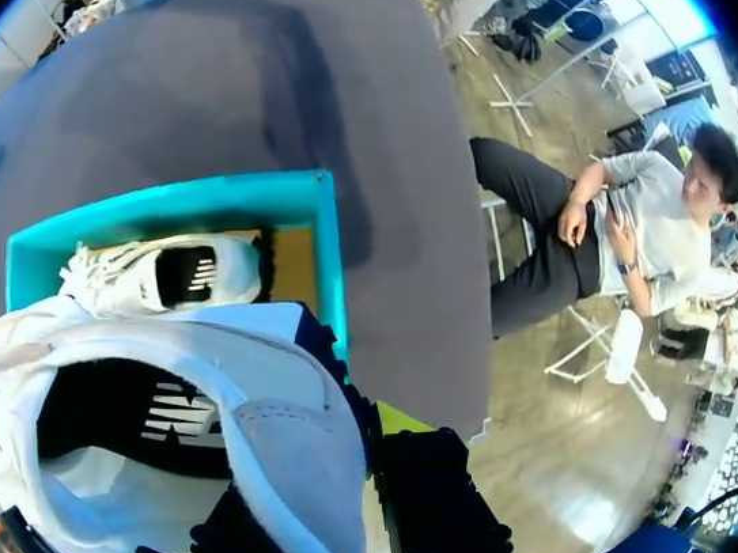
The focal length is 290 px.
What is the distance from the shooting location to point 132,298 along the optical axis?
18.9 cm

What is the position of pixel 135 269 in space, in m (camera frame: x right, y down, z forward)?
(-0.202, -0.009, 0.189)

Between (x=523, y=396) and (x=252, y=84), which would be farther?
(x=523, y=396)

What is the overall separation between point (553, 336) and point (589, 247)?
36.38 inches

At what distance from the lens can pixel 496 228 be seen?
4.211 feet

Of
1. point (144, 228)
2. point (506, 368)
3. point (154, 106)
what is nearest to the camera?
point (144, 228)

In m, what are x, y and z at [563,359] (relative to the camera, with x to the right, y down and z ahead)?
(1.115, 0.448, 1.314)

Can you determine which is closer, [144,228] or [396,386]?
[144,228]

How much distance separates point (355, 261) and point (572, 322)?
171.0cm

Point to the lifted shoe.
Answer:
(267, 430)

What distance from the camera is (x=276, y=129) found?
32.7cm

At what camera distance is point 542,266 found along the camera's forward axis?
710 mm

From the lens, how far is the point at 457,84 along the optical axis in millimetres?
1345

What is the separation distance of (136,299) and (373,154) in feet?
1.051

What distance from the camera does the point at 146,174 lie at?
281mm

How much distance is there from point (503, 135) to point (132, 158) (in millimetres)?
1706

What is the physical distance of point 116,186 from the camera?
0.268m

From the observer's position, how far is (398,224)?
358mm
